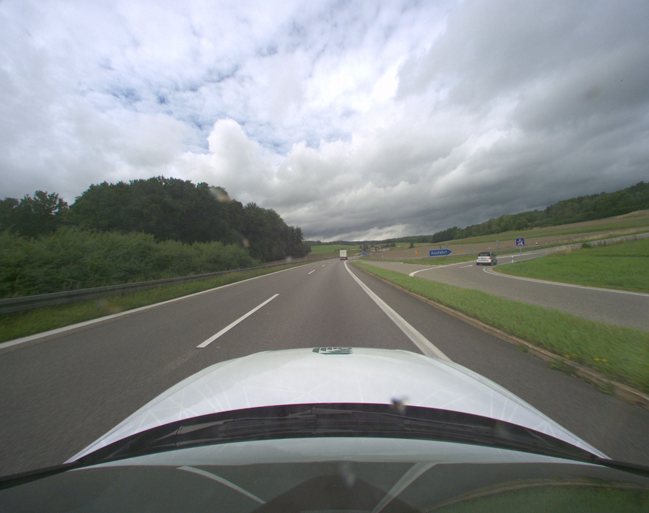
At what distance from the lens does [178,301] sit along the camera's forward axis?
8.97 meters

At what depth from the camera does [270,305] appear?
7810 millimetres

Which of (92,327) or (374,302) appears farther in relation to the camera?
(374,302)

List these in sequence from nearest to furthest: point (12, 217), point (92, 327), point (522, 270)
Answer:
point (92, 327) → point (522, 270) → point (12, 217)

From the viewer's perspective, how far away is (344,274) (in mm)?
20694

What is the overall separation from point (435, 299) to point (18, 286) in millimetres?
11399

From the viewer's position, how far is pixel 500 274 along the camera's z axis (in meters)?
16.7

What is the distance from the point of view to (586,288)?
9.60m

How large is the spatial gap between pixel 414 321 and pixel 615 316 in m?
4.54

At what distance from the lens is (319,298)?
8.82m

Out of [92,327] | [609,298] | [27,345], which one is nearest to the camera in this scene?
[27,345]

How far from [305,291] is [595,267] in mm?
18441

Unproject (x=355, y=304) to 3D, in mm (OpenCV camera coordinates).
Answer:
(844, 1550, 7744)

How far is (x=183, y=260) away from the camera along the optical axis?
572 inches

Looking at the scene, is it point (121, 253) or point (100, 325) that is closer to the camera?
point (100, 325)

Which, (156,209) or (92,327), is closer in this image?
(92,327)

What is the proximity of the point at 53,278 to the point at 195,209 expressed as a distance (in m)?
81.7

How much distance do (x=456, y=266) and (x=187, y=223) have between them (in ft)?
265

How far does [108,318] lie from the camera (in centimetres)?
647

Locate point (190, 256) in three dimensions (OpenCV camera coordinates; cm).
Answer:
(-856, 7, 1503)

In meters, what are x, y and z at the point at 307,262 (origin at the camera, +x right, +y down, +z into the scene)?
(-4.63, 1.58, 51.62)

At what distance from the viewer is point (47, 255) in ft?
24.5

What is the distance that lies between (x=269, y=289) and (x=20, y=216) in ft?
271
